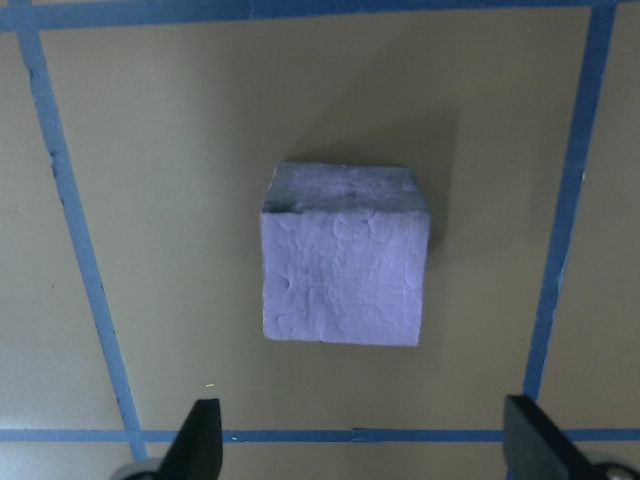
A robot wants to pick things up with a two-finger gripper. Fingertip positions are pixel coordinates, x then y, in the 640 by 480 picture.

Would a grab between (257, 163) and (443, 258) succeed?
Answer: Yes

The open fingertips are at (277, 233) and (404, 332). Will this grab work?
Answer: No

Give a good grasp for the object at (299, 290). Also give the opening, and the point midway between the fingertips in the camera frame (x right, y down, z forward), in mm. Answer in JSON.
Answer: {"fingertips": [[249, 242], [441, 249]], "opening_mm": 82, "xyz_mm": [8, 4, 199]}

